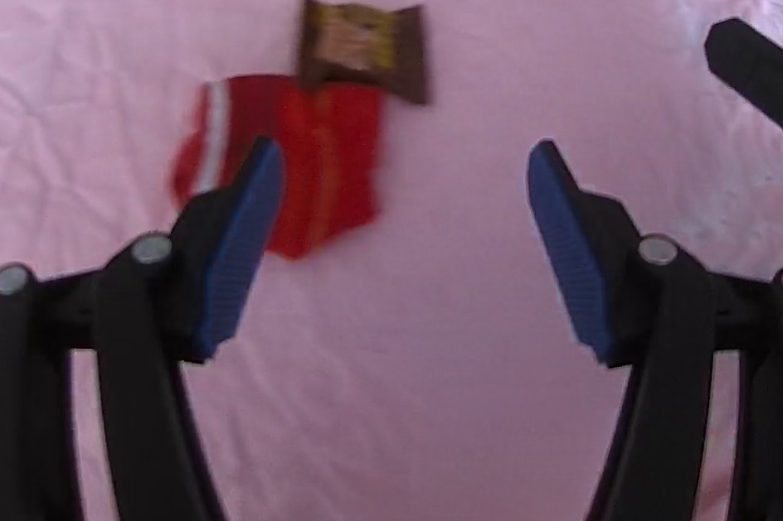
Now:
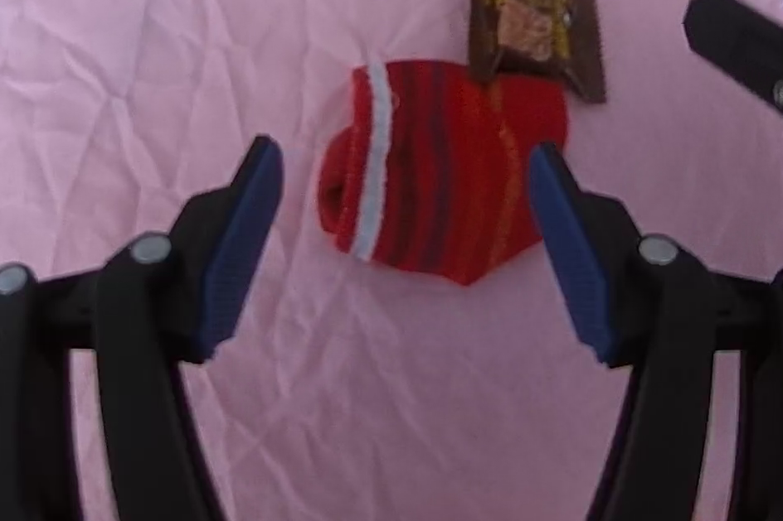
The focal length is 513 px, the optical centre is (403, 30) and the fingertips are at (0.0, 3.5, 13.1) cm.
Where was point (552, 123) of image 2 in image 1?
[366, 123]
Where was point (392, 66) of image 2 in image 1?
[232, 80]
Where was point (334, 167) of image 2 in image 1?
[181, 162]
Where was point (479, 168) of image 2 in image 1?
[296, 162]
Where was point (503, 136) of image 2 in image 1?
[318, 134]
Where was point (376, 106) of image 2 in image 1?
[213, 113]
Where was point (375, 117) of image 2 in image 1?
[212, 121]
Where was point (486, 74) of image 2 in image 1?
[312, 83]
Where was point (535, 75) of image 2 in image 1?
[359, 83]
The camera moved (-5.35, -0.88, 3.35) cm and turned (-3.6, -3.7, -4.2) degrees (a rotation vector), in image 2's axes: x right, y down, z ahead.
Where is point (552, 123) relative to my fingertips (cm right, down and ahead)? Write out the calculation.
In image 1: (366, 123)
Lens distortion: small
Corrected for the turn = (366, 123) rotated by (3.6, 3.7, 4.2) degrees = (394, 88)
Shift in x = 394 - 552 = -158 px
Pixels from centre = 394 - 403 = -9 px
Depth = (focal length * move right - pixels from centre * move ahead) / shift = (513 * (-5.35) - (-9) * 3.35) / (-158) = (-2744.55 - (-30.15)) / (-158) = -2714.4 / (-158) = 17.2 cm
Right of the camera ≈ 5.2 cm
Down from the camera ≈ 3.3 cm
From the fingertips = (right, down, depth) - fingertips = (5.2, 3.3, 17.2) - (0.0, 3.5, 13.1) = (5.2, -0.2, 4.1) cm
Between the fingers? no
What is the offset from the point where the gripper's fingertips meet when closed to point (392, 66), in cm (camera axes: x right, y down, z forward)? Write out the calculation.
In image 1: (232, 80)
Lens distortion: too large to triangulate
Estimated depth ≈ 16.6 cm
Right of the camera = (x - centre x) * depth / focal length = (392 - 403) * 16.6 / 513 = -0.4 cm
Down from the camera = (y - centre y) * depth / focal length = (66 - 30) * 16.6 / 513 = 1.2 cm
From the fingertips = (right, down, depth) - fingertips = (-0.4, 1.2, 16.6) - (0.0, 3.5, 13.1) = (-0.4, -2.3, 3.5) cm
Between the fingers? no
